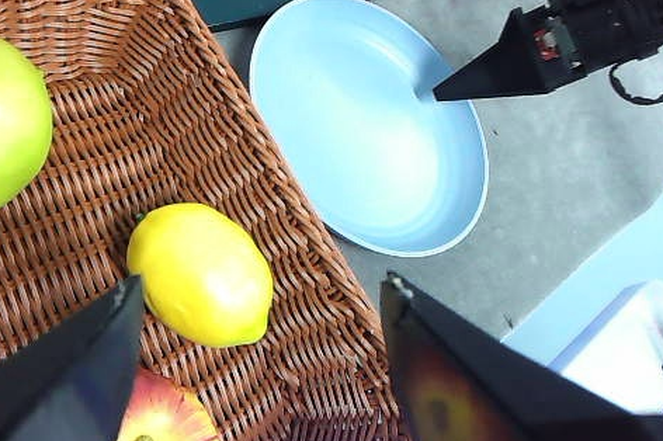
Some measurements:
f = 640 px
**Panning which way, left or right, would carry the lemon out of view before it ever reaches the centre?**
right

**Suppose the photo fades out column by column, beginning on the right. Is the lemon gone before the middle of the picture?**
no

